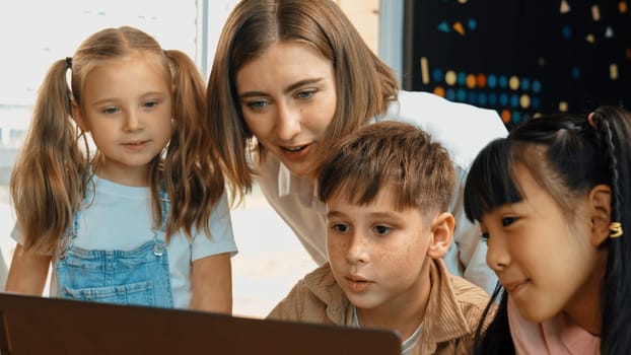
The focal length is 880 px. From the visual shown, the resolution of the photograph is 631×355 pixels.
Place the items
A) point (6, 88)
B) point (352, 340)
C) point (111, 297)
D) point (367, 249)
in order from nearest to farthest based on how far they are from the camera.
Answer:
point (352, 340) < point (367, 249) < point (111, 297) < point (6, 88)

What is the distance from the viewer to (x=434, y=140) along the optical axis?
1.61m

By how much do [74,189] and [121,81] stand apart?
243 millimetres

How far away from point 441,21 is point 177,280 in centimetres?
208

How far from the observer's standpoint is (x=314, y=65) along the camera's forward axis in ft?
5.26

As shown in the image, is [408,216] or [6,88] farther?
[6,88]

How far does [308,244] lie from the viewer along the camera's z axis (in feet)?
6.70

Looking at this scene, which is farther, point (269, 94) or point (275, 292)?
point (275, 292)

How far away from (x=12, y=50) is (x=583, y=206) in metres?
2.22

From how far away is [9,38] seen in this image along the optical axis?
2.87 m

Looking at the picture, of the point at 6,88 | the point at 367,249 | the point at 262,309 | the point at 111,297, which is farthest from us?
the point at 262,309

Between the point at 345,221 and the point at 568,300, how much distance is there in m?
0.38

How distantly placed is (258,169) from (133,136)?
34cm

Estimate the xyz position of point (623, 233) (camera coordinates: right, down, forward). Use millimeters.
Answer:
(388, 71, 1115)

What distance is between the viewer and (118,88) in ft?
5.51

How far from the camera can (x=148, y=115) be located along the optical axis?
1.69 meters

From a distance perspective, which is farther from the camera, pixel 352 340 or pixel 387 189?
pixel 387 189

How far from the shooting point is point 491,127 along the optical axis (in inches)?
72.6

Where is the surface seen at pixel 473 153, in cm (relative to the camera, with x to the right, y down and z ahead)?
(30, -5, 171)

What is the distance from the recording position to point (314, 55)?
1.61 metres

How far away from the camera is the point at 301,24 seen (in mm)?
1618

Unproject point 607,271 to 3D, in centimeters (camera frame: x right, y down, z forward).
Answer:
(37, 12, 113)

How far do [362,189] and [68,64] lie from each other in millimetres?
737
